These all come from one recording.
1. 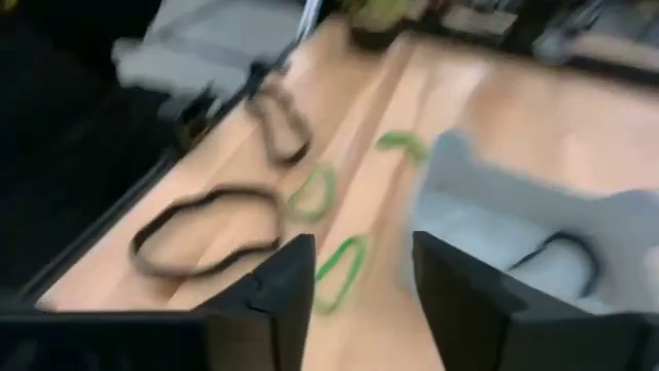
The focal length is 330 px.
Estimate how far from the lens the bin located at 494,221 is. 0.333 m
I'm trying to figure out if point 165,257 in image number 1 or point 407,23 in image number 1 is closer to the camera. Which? point 165,257 in image number 1
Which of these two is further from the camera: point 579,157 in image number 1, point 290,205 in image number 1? point 579,157 in image number 1
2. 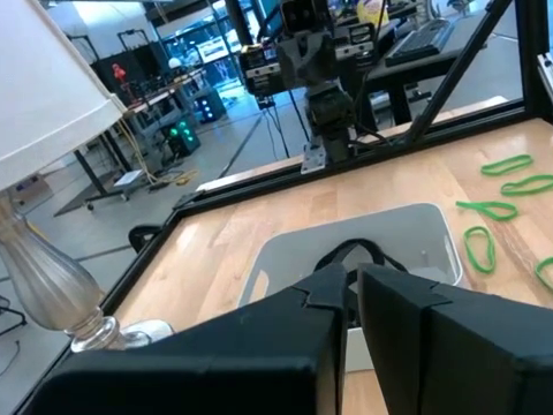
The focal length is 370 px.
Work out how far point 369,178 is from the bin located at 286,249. 0.294 m
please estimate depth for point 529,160 0.508 m
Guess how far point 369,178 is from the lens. 0.657 m
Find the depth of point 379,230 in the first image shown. 0.321 m
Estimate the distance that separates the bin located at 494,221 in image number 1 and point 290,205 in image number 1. 0.205 m
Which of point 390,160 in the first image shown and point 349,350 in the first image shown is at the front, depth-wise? point 349,350 in the first image shown
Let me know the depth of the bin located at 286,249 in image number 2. 0.428 m
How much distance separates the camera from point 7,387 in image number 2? 2.036 m
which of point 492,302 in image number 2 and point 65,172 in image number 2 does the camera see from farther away point 65,172 in image number 2
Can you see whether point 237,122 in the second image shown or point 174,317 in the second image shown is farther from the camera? point 237,122 in the second image shown
